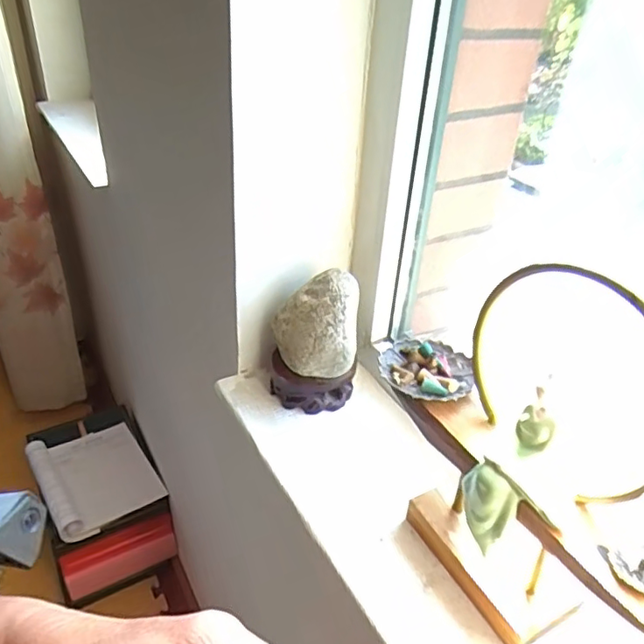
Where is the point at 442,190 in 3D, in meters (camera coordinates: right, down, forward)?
(0.131, -0.144, 0.634)

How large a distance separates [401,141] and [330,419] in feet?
0.936

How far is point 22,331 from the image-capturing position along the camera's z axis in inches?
63.49

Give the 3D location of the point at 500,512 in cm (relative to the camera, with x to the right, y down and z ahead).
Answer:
(12.0, 12.8, 39.0)

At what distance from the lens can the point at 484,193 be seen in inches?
26.57

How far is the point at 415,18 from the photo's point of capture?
1.593 ft

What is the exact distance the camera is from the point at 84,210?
1.431 metres

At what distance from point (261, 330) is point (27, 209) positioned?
105.8cm

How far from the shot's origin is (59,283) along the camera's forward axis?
1.543 meters

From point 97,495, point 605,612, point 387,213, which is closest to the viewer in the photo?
point 605,612

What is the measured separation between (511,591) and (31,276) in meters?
1.429

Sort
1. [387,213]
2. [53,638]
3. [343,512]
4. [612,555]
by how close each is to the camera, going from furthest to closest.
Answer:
1. [387,213]
2. [343,512]
3. [612,555]
4. [53,638]

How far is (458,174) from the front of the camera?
63.3 centimetres

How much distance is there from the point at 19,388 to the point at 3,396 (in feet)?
0.230

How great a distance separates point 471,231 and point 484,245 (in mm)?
35

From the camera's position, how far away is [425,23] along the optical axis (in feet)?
1.594

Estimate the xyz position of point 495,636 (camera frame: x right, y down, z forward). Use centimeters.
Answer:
(12.8, 23.2, 42.9)

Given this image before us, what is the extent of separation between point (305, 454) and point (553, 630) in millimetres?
248

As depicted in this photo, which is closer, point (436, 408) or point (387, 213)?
point (436, 408)

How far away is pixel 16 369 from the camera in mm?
1728

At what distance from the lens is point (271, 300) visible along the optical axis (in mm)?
622

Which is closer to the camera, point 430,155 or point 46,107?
point 430,155
